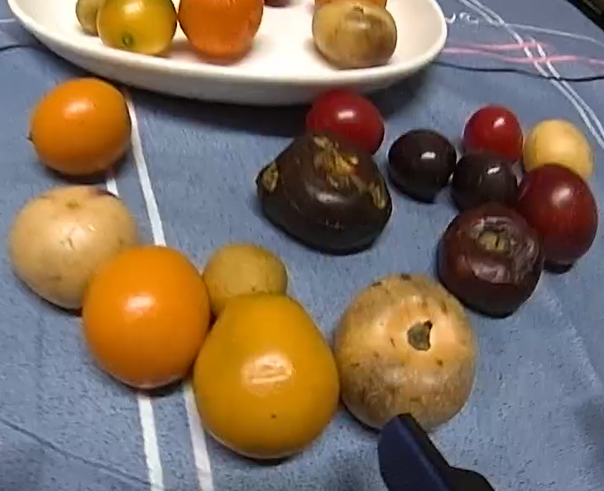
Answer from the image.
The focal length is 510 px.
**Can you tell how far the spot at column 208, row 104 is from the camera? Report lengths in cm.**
It's about 21.9 cm away.

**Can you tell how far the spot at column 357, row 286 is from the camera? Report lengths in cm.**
It's about 17.6 cm away.

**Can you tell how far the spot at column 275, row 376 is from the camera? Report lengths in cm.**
It's about 11.5 cm away.

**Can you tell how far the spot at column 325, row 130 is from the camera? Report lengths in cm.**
It's about 19.3 cm away.

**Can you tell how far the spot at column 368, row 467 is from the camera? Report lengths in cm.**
It's about 13.6 cm away.

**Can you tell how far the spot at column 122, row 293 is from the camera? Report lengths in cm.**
It's about 12.1 cm away.

